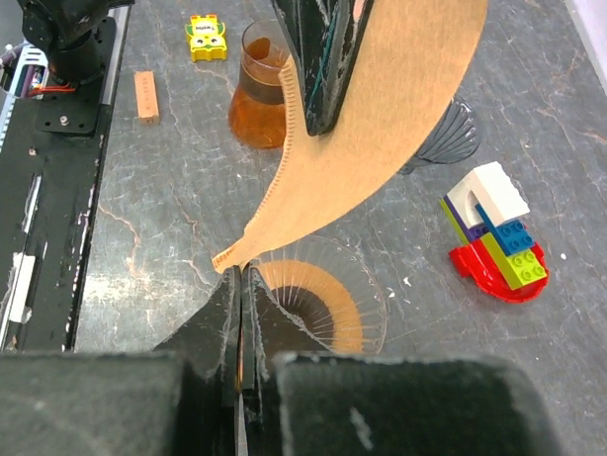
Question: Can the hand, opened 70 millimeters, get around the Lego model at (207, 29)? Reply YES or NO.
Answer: YES

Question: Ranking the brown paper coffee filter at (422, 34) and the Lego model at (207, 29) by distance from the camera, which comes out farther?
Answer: Lego model

